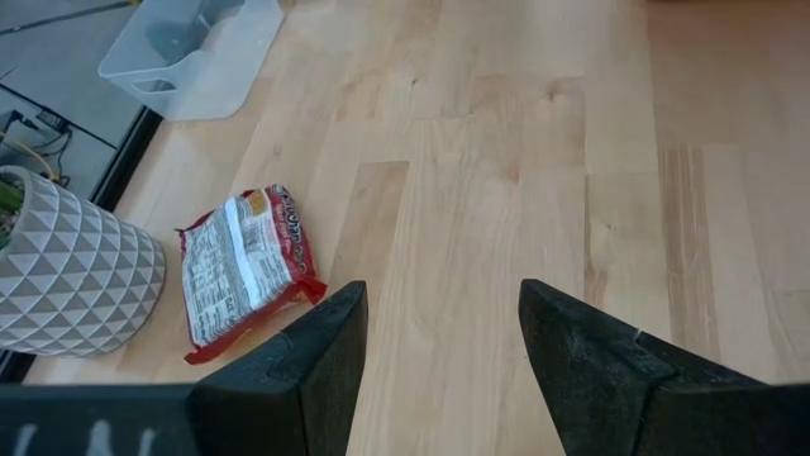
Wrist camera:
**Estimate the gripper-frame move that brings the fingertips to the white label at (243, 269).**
136 mm left, 77 mm down, 186 mm forward.

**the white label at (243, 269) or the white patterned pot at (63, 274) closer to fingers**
The white label.

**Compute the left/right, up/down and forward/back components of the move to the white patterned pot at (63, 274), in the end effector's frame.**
264 mm left, 75 mm down, 172 mm forward.

